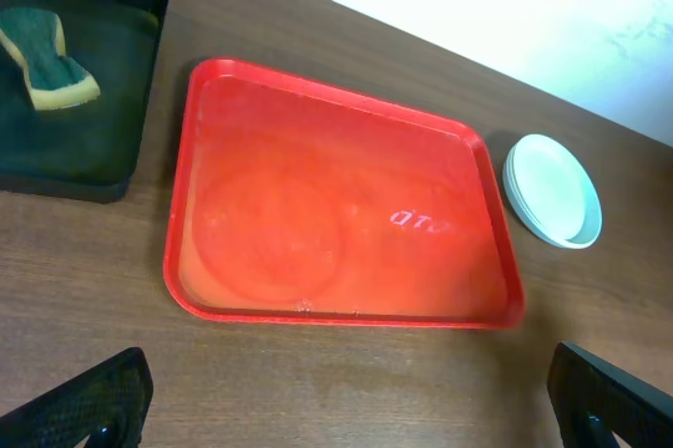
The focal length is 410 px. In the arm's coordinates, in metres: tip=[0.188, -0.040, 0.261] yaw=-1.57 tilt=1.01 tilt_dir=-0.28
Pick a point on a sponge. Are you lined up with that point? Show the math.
Sponge: at (61, 86)
Going straight down, the gripper lands at: (204, 417)
Error right in the picture ≈ -0.170 m
Error up in the picture ≈ 0.256 m
Picture right, in the arm's axes = (cos(yaw), sin(yaw)) = (cos(-1.57), sin(-1.57)) = (0.001, -1.000)
Picture up, in the arm's axes = (-sin(yaw), cos(yaw)) = (1.000, 0.001)
Move = error right × picture right + error up × picture up = -0.170 × (0.001, -1.000) + 0.256 × (1.000, 0.001) = (0.256, 0.170) m
Goal = tip + move = (0.188, -0.040) + (0.256, 0.170) = (0.444, 0.130) m
Distance to move = √(0.256² + 0.170²) = 0.307 m
Lined up (within 0.02 m)? 0.307 ≥ 0.02, so no
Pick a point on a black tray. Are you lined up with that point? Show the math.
Black tray: at (54, 153)
Going straight down, the gripper lands at: (204, 417)
Error right in the picture ≈ -0.163 m
Error up in the picture ≈ 0.202 m
Picture right, in the arm's axes = (cos(yaw), sin(yaw)) = (cos(-1.57), sin(-1.57)) = (0.001, -1.000)
Picture up, in the arm's axes = (-sin(yaw), cos(yaw)) = (1.000, 0.001)
Move = error right × picture right + error up × picture up = -0.163 × (0.001, -1.000) + 0.202 × (1.000, 0.001) = (0.202, 0.163) m
Goal = tip + move = (0.188, -0.040) + (0.202, 0.163) = (0.390, 0.123) m
Distance to move = √(0.202² + 0.163²) = 0.260 m
Lined up (within 0.02 m)? 0.260 ≥ 0.02, so no
